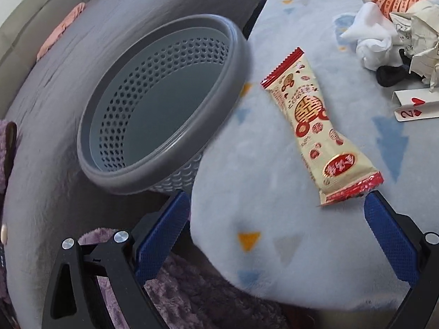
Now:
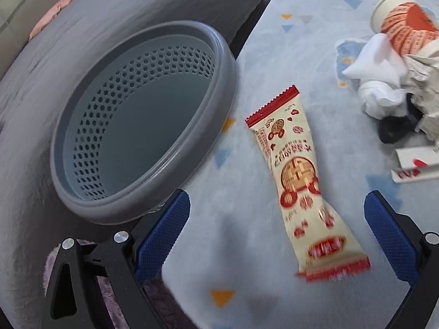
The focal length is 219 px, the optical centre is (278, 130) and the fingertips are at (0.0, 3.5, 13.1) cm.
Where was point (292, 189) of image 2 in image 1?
[304, 120]
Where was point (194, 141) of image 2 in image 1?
[215, 105]
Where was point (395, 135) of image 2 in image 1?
[392, 80]
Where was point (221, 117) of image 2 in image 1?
[239, 85]
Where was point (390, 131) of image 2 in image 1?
[388, 78]
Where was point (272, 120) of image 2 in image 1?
[283, 77]
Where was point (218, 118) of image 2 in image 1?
[235, 86]
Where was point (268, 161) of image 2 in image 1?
[283, 110]
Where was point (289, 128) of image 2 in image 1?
[297, 78]
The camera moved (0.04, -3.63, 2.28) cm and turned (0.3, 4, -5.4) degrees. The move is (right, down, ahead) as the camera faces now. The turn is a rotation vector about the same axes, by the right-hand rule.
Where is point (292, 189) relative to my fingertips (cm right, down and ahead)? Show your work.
Match in image 1: (304, 120)
Lens distortion: small
Without the rotation = (304, 120) rotated by (-0.3, -4, 5.4) degrees = (289, 123)
Parallax in y = 123 - 189 = -66 px
Pixels from centre = 123 - 130 = -7 px
Depth = (focal length × move down - pixels from centre × move ahead) / parallax = (219 × (-3.63) - (-7) × 2.28) / (-66) = (-794.97 - (-15.96)) / (-66) = -779.01 / (-66) = 11.8 cm
Right of the camera = (x - centre x) × depth / focal length = (292 - 278) × 11.8 / 219 = 0.8 cm
Down from the camera = (y - centre y) × depth / focal length = (189 - 130) × 11.8 / 219 = 3.2 cm
From the fingertips = (right, down, depth) - fingertips = (0.8, 3.2, 11.8) - (0.0, 3.5, 13.1) = (0.8, -0.3, -1.3) cm
Between the fingers? yes
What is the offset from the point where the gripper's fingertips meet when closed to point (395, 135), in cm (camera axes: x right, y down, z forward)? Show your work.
Match in image 1: (392, 80)
Lens distortion: too large to triangulate
Depth ≈ 14.4 cm
Right of the camera ≈ 8.6 cm
Down from the camera ≈ 0.4 cm
From the fingertips = (right, down, depth) - fingertips = (8.6, 0.4, 14.4) - (0.0, 3.5, 13.1) = (8.6, -3.1, 1.3) cm
Between the fingers? no
